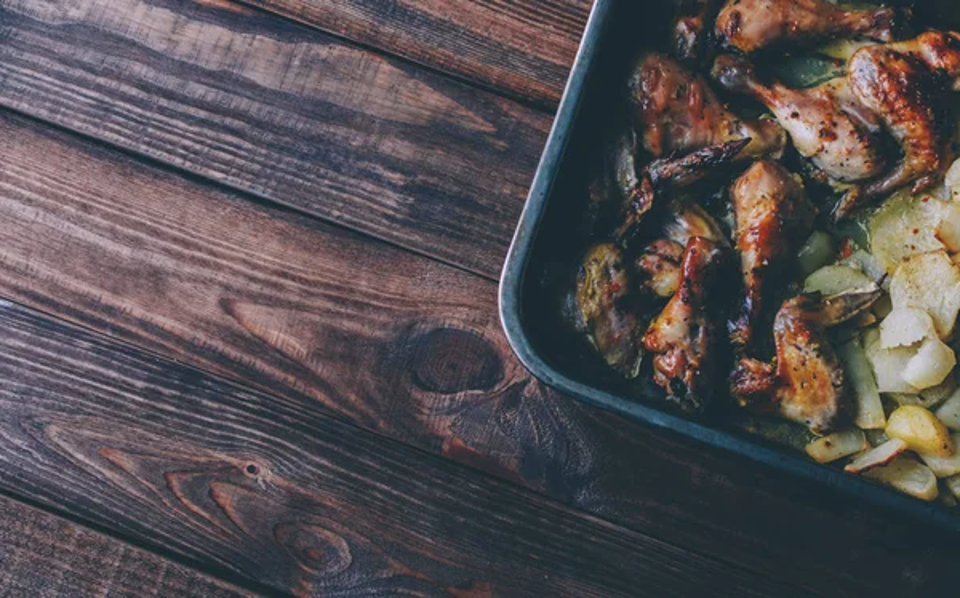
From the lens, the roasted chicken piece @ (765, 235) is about 73.1 centimeters away.
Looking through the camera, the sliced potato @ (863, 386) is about 74.7 centimeters away.
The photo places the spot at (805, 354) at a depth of 73.0 centimeters.
